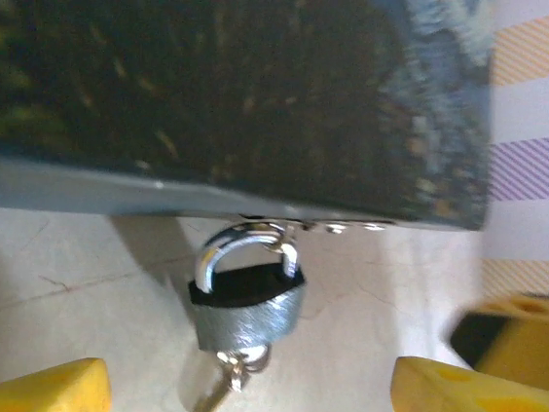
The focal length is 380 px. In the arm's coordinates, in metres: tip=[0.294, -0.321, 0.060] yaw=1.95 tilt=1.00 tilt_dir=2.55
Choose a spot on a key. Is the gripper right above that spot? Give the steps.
Key: at (214, 401)
Where the gripper would land: (153, 355)
Offset right in the picture: about 0.026 m
Offset up in the picture: about -0.021 m
Picture right, in the arm's axes = (cos(yaw), sin(yaw)) = (cos(1.95), sin(1.95)) = (-0.370, 0.929)
Picture up, in the arm's axes = (-sin(yaw), cos(yaw)) = (-0.929, -0.370)
Move = offset right * picture right + offset up * picture up = 0.026 * (-0.370, 0.929) + (-0.021) * (-0.929, -0.370) = (0.010, 0.032) m
Target = tip + move = (0.294, -0.321) + (0.010, 0.032) = (0.304, -0.289) m
Distance to move = sqrt(0.010^2 + 0.032^2) = 0.034 m
Lined up (within 0.02 m)? 0.034 >= 0.02, so no
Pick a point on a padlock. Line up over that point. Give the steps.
Padlock: at (247, 303)
Where the gripper would land: (153, 355)
Offset right in the picture: about 0.005 m
Offset up in the picture: about 0.018 m
Picture right, in the arm's axes = (cos(yaw), sin(yaw)) = (cos(1.95), sin(1.95)) = (-0.370, 0.929)
Picture up, in the arm's axes = (-sin(yaw), cos(yaw)) = (-0.929, -0.370)
Move = offset right * picture right + offset up * picture up = 0.005 * (-0.370, 0.929) + 0.018 * (-0.929, -0.370) = (-0.019, -0.002) m
Target = tip + move = (0.294, -0.321) + (-0.019, -0.002) = (0.275, -0.323) m
Distance to move = sqrt((-0.019)^2 + (-0.002)^2) = 0.019 m
Lined up already (within 0.02 m)? 0.019 < 0.02, so yes
